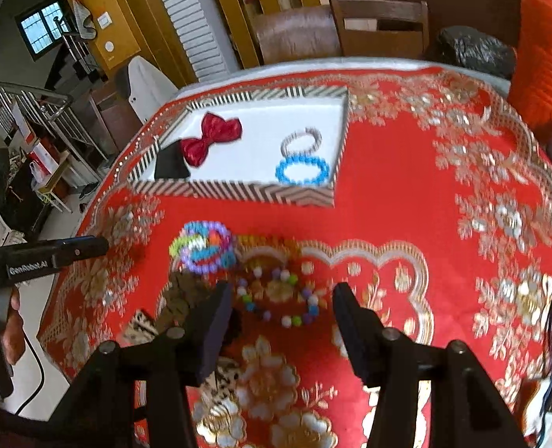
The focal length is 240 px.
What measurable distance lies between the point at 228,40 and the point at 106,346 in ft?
4.618

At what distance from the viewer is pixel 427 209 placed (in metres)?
0.226

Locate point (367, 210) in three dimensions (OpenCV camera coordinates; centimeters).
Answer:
(9.8, -1.4, 24.5)

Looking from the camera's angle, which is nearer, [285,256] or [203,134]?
[285,256]

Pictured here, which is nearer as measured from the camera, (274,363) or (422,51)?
(274,363)

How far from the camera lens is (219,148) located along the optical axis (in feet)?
1.225

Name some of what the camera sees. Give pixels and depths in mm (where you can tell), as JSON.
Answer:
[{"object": "red bow", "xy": [212, 138], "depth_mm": 367}, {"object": "pastel bracelet", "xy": [281, 298]}, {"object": "blue bracelet", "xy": [302, 168]}, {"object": "striped tray", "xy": [251, 192], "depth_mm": 270}, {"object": "silver bracelet", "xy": [302, 140]}]

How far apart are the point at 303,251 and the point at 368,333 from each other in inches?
6.34

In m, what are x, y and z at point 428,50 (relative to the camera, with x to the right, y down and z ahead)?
(0.592, -0.686, 0.613)

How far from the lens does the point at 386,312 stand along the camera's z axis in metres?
0.184

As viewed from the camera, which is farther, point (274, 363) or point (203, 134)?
point (203, 134)

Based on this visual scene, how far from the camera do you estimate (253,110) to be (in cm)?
41.7

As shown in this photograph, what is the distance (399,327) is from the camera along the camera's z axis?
0.173 metres

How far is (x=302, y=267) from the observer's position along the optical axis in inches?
8.97

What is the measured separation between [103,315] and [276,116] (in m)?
0.412

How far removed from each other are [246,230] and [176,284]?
0.325 ft

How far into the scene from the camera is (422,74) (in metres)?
0.394

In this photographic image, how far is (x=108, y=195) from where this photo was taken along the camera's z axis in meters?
0.405
